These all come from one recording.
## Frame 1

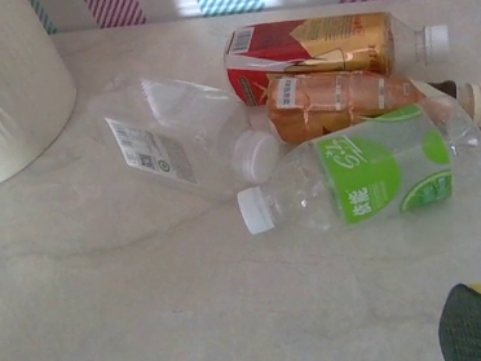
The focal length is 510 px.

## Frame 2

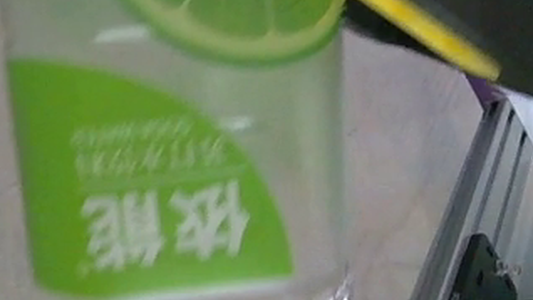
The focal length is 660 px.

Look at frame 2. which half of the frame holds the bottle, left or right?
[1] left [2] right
1
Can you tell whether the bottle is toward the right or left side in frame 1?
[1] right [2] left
1
